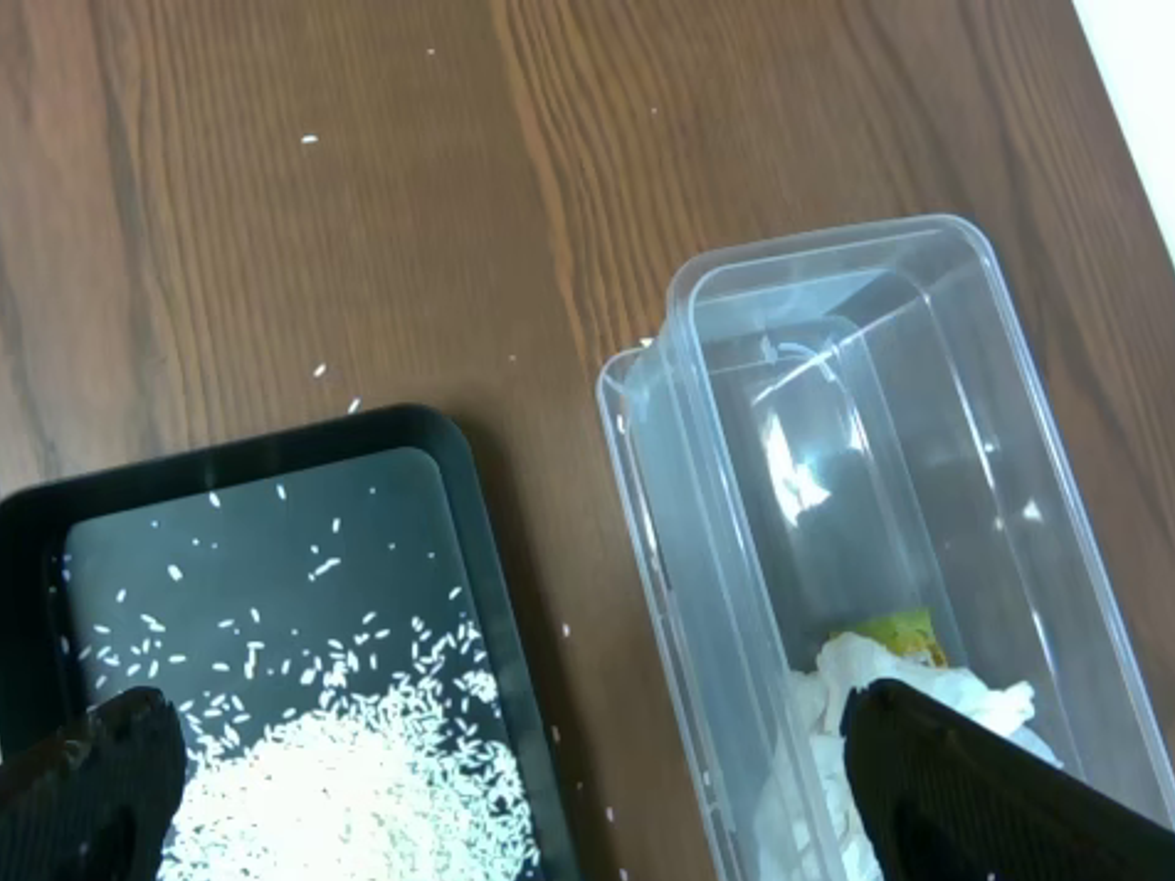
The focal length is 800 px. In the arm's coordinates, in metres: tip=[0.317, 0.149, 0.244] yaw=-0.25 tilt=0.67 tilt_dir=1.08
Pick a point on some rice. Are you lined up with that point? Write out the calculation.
Rice: at (351, 803)
Where the gripper would land if it went straight down: (390, 637)
Gap right in the image ≈ -0.013 m
Gap up in the image ≈ -0.065 m
Image right, in the arm's axes = (cos(yaw), sin(yaw)) = (cos(-0.25), sin(-0.25)) = (0.969, -0.247)
Image up, in the arm's axes = (-sin(yaw), cos(yaw)) = (0.247, 0.969)
Move = gap right × image right + gap up × image up = -0.013 × (0.969, -0.247) + (-0.065) × (0.247, 0.969) = (-0.029, -0.060) m
Goal = tip + move = (0.317, 0.149) + (-0.029, -0.060) = (0.288, 0.089) m
Distance to move = √((-0.029)² + (-0.060)²) = 0.067 m
Lined up (within 0.02 m)? 0.067 ≥ 0.02, so no
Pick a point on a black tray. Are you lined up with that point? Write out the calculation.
Black tray: at (23, 556)
Where the gripper would land if it went straight down: (390, 637)
Gap right in the image ≈ -0.143 m
Gap up in the image ≈ 0.031 m
Image right, in the arm's axes = (cos(yaw), sin(yaw)) = (cos(-0.25), sin(-0.25)) = (0.969, -0.247)
Image up, in the arm's axes = (-sin(yaw), cos(yaw)) = (0.247, 0.969)
Move = gap right × image right + gap up × image up = -0.143 × (0.969, -0.247) + 0.031 × (0.247, 0.969) = (-0.131, 0.065) m
Goal = tip + move = (0.317, 0.149) + (-0.131, 0.065) = (0.186, 0.214) m
Distance to move = √((-0.131)² + 0.065²) = 0.146 m
Lined up (within 0.02 m)? 0.146 ≥ 0.02, so no
